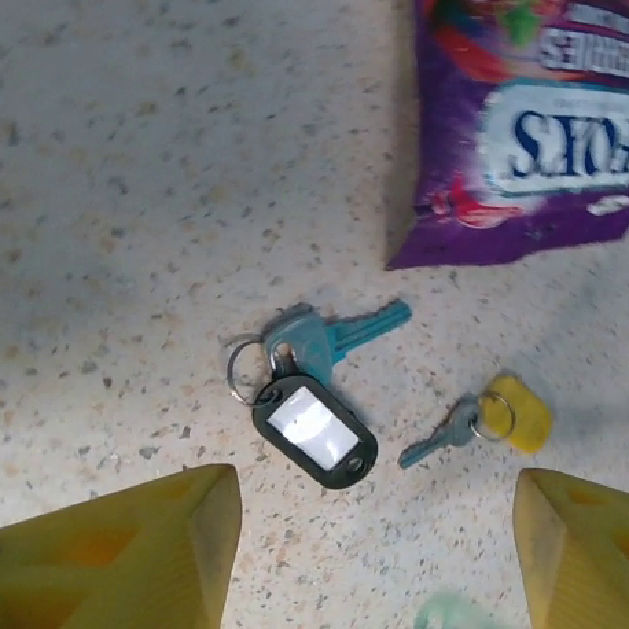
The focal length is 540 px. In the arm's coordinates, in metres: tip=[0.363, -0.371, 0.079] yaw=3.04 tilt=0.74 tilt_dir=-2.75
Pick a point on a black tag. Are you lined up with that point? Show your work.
Black tag: pixel (315, 430)
Spot straight below the gripper: (226, 399)
Error right in the image ≈ 0.024 m
Error up in the image ≈ -0.013 m
Image right, in the arm's axes = (cos(yaw), sin(yaw)) = (cos(3.04), sin(3.04)) = (-0.995, 0.101)
Image up, in the arm's axes = (-sin(yaw), cos(yaw)) = (-0.101, -0.995)
Move = error right * image right + error up * image up = 0.024 * (-0.995, 0.101) + (-0.013) * (-0.101, -0.995) = (-0.023, 0.015) m
Goal = tip + move = (0.363, -0.371) + (-0.023, 0.015) = (0.340, -0.356) m
Distance to move = sqrt((-0.023)^2 + 0.015^2) = 0.027 m
Lined up (within 0.02 m)? 0.027 >= 0.02, so no
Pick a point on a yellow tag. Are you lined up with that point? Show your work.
Yellow tag: pixel (514, 412)
Spot straight below the gripper: (226, 399)
Error right in the image ≈ 0.109 m
Error up in the image ≈ -0.025 m
Image right, in the arm's axes = (cos(yaw), sin(yaw)) = (cos(3.04), sin(3.04)) = (-0.995, 0.101)
Image up, in the arm's axes = (-sin(yaw), cos(yaw)) = (-0.101, -0.995)
Move = error right * image right + error up * image up = 0.109 * (-0.995, 0.101) + (-0.025) * (-0.101, -0.995) = (-0.106, 0.036) m
Goal = tip + move = (0.363, -0.371) + (-0.106, 0.036) = (0.257, -0.335) m
Distance to move = sqrt((-0.106)^2 + 0.036^2) = 0.112 m
Lined up (within 0.02 m)? 0.112 >= 0.02, so no
